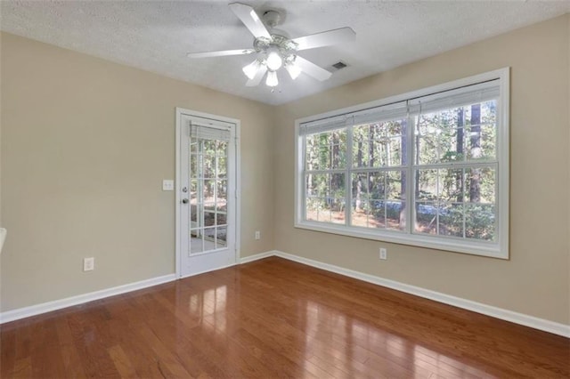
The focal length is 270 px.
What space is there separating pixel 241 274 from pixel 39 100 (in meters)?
2.75

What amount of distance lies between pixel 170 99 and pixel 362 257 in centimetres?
302

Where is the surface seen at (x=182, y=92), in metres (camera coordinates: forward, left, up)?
(3.36, 1.28, 1.21)

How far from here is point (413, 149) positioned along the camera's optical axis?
296 centimetres

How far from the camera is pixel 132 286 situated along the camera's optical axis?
9.72 ft

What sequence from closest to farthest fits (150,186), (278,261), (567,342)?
(567,342) < (150,186) < (278,261)

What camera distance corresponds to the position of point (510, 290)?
2312 millimetres

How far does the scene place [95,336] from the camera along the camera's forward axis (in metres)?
2.07

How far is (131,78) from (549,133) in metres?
3.94

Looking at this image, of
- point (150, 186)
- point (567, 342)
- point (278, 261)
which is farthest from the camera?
point (278, 261)

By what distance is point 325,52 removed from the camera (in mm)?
2656

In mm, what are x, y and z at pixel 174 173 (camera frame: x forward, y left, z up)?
(3287, 1346, 189)

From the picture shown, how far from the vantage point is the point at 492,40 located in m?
2.40

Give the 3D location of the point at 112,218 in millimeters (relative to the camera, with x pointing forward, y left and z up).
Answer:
(2850, 1814, -305)

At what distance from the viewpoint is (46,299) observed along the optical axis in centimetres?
247

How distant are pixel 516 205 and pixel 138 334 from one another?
3251mm

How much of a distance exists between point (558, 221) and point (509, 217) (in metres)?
0.30

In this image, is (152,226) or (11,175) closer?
(11,175)

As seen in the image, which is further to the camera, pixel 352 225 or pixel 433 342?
pixel 352 225

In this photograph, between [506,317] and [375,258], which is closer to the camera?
[506,317]

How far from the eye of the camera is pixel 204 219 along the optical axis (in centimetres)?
361

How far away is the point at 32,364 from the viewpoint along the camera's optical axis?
1745mm

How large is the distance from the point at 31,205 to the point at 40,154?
1.53 feet
